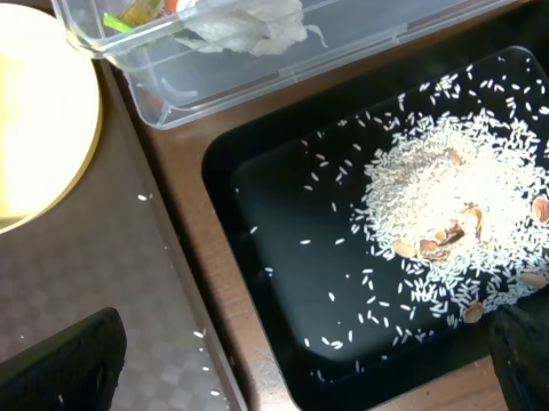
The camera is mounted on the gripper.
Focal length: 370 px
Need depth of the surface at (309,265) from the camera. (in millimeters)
The depth is 257 mm.

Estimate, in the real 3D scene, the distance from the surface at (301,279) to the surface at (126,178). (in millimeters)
151 mm

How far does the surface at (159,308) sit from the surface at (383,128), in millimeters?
Roughly 206 mm in a straight line.

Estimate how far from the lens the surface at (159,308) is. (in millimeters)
It's about 267 mm away.

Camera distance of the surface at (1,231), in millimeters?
Depth: 282 mm.

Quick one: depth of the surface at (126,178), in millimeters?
287 mm or so.

